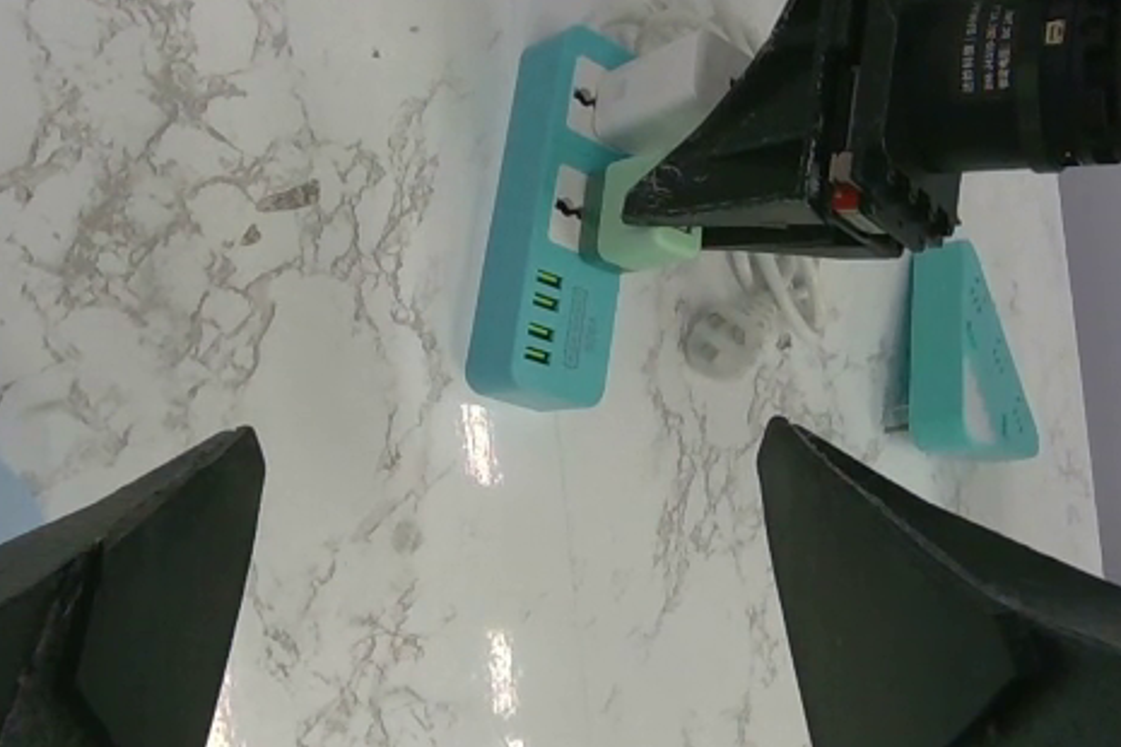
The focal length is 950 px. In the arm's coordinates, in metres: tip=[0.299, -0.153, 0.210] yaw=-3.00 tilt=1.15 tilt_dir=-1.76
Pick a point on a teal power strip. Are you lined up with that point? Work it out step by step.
Teal power strip: pixel (538, 355)
Spot straight below the gripper: (158, 474)
Offset right in the picture ≈ 0.134 m
Offset up in the picture ≈ 0.047 m
Picture right, in the arm's axes = (cos(yaw), sin(yaw)) = (cos(-3.00), sin(-3.00)) = (-0.990, -0.141)
Picture up, in the arm's axes = (-sin(yaw), cos(yaw)) = (0.141, -0.990)
Move = offset right * picture right + offset up * picture up = 0.134 * (-0.990, -0.141) + 0.047 * (0.141, -0.990) = (-0.126, -0.065) m
Goal = tip + move = (0.299, -0.153) + (-0.126, -0.065) = (0.173, -0.218) m
Distance to move = sqrt((-0.126)^2 + (-0.065)^2) = 0.142 m
Lined up (within 0.02 m)? 0.142 >= 0.02, so no
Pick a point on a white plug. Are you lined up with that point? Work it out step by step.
White plug: pixel (661, 95)
Spot straight below the gripper: (158, 474)
Offset right in the picture ≈ 0.161 m
Offset up in the picture ≈ 0.146 m
Picture right, in the arm's axes = (cos(yaw), sin(yaw)) = (cos(-3.00), sin(-3.00)) = (-0.990, -0.141)
Picture up, in the arm's axes = (-sin(yaw), cos(yaw)) = (0.141, -0.990)
Move = offset right * picture right + offset up * picture up = 0.161 * (-0.990, -0.141) + 0.146 * (0.141, -0.990) = (-0.139, -0.167) m
Goal = tip + move = (0.299, -0.153) + (-0.139, -0.167) = (0.160, -0.320) m
Distance to move = sqrt((-0.139)^2 + (-0.167)^2) = 0.217 m
Lined up (within 0.02 m)? 0.217 >= 0.02, so no
